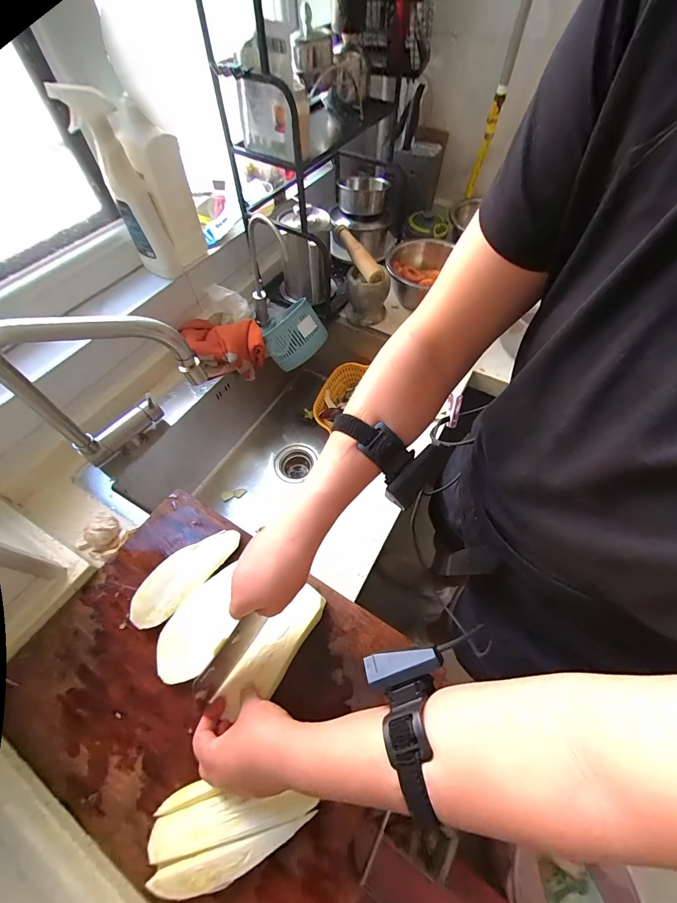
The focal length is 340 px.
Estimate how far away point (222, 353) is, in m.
0.704
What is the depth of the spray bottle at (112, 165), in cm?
56.6
